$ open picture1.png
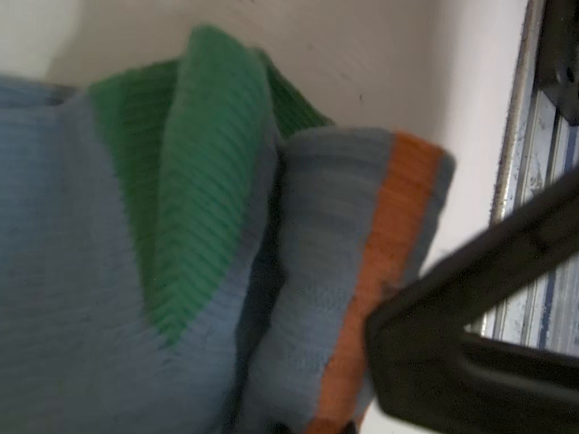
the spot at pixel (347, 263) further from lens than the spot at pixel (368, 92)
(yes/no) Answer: no
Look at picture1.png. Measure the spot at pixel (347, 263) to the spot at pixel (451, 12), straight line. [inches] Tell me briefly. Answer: 4.9 inches
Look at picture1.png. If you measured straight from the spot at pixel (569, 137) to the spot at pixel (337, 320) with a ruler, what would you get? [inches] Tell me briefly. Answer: Around 8.5 inches.
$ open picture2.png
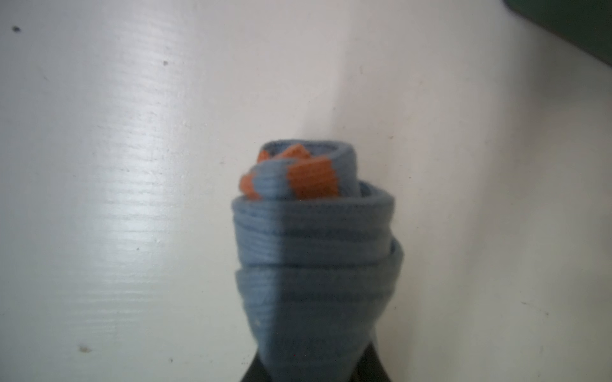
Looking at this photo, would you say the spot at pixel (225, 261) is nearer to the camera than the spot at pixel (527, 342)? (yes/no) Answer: yes
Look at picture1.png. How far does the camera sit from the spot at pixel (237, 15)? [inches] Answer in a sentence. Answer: Its depth is about 3.9 inches.
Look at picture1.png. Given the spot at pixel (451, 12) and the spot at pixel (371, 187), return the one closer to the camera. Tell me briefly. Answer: The spot at pixel (371, 187), it seems.
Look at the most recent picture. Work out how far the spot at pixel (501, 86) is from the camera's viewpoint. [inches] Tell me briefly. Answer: Maybe 7.3 inches.
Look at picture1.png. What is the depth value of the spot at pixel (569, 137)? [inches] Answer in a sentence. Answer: The spot at pixel (569, 137) sits about 8.4 inches away.
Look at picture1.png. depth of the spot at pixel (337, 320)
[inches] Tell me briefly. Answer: About 3.0 inches.
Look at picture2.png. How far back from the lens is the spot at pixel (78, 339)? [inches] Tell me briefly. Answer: Somewhere near 4.6 inches.
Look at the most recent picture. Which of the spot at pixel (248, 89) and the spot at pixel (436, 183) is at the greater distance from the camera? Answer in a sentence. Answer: That's the spot at pixel (436, 183).
